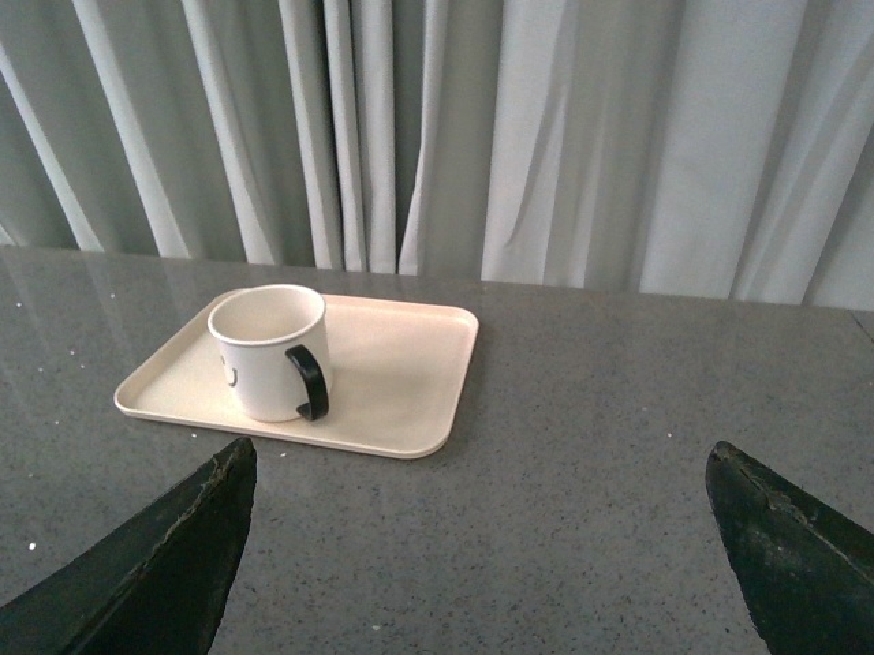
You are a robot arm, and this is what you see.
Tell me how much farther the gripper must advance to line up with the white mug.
Approximately 281 mm.

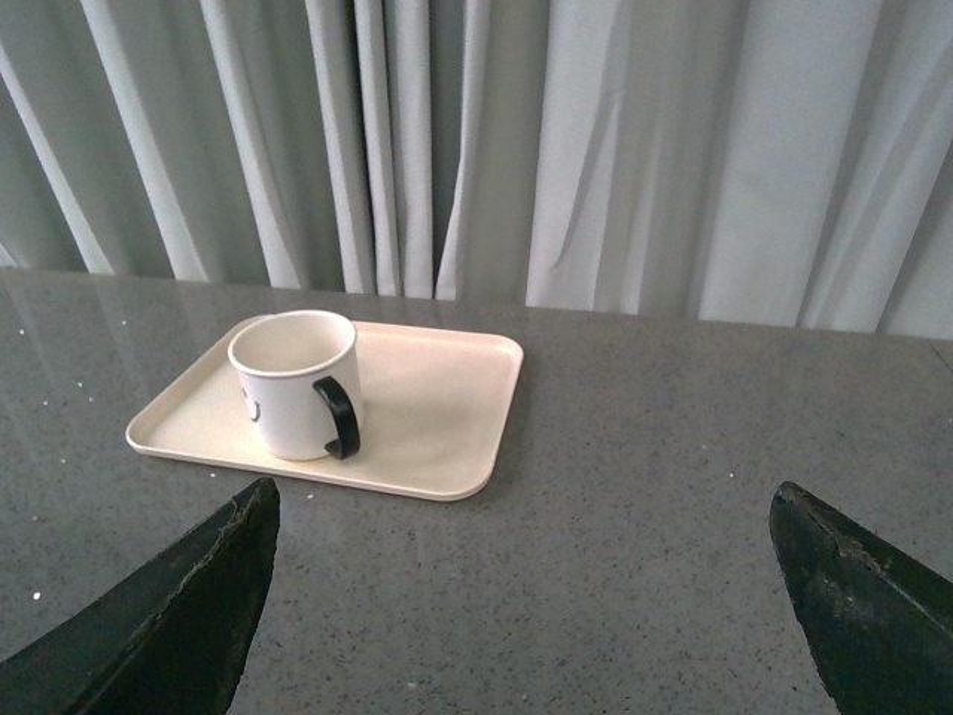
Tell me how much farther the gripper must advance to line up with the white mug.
Approximately 355 mm.

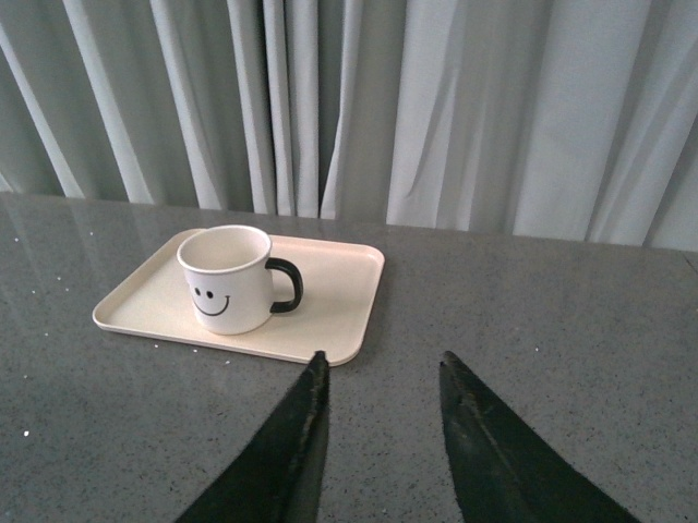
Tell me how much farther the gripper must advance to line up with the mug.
Approximately 280 mm.

